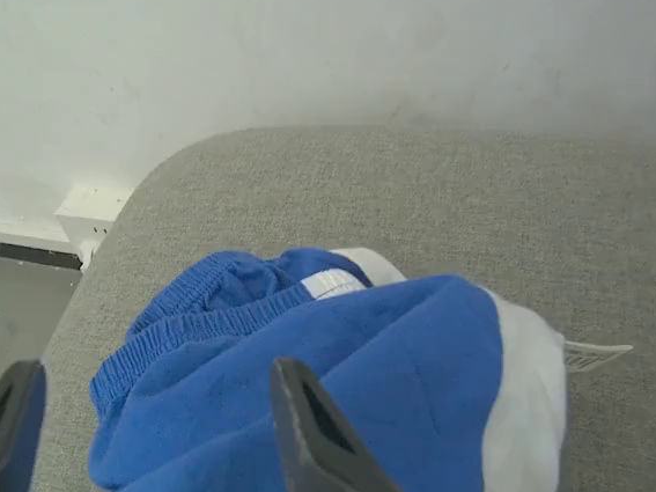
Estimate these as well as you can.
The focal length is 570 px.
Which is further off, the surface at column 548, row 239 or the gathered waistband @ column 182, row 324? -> the surface at column 548, row 239
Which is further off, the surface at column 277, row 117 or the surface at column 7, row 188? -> the surface at column 7, row 188
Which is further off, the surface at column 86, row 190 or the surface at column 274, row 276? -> the surface at column 86, row 190
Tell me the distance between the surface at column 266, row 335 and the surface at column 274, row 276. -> about 4.4 cm
